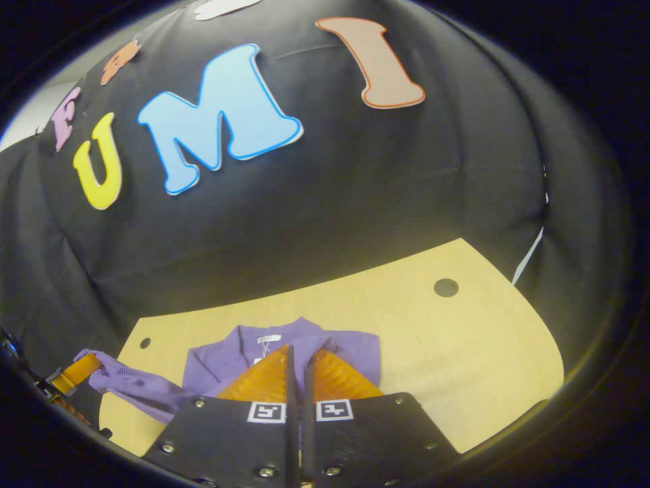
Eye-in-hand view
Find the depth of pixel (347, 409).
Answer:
61 millimetres
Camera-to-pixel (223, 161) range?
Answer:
385 millimetres
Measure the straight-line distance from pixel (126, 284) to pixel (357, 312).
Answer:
801 millimetres
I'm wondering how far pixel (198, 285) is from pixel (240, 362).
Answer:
312 millimetres
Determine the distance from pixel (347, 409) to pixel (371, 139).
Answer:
464 millimetres
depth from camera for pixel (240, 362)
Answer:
349 millimetres
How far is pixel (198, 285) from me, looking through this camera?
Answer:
545 millimetres
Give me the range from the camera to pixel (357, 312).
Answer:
429 millimetres
